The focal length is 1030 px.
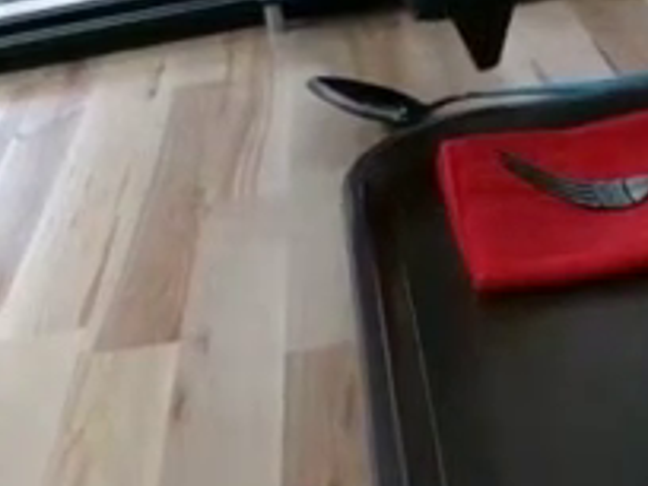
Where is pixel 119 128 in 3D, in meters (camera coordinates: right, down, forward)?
(-0.127, -0.069, 0.644)

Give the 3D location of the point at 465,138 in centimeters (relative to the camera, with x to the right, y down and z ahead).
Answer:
(6.6, -4.8, 50.3)

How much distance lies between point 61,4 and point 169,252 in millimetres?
408

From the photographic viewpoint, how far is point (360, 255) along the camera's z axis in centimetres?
43.4

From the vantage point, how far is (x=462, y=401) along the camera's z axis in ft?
1.185

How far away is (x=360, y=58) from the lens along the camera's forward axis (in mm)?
672

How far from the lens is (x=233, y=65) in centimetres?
70.2

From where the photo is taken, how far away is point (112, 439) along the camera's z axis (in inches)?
14.88

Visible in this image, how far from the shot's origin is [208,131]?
2.016ft

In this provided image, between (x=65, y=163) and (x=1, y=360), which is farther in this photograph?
(x=65, y=163)

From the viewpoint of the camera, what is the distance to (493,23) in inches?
20.56

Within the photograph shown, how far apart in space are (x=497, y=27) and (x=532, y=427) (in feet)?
0.799

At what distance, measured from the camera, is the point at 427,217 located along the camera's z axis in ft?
1.562

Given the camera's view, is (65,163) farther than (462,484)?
Yes

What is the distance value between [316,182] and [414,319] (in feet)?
0.471

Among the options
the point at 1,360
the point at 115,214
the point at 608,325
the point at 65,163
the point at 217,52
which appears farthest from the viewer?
the point at 217,52

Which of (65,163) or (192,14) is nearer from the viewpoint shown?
(65,163)

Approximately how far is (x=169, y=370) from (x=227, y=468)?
69 mm

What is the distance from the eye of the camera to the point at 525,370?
0.370 metres

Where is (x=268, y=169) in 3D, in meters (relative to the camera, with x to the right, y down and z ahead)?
(-0.030, -0.038, 0.557)

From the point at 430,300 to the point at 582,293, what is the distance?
2.33 inches

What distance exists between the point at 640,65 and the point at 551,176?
15.4cm

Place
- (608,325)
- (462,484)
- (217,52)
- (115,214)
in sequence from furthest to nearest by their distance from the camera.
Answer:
(217,52) > (115,214) > (608,325) > (462,484)
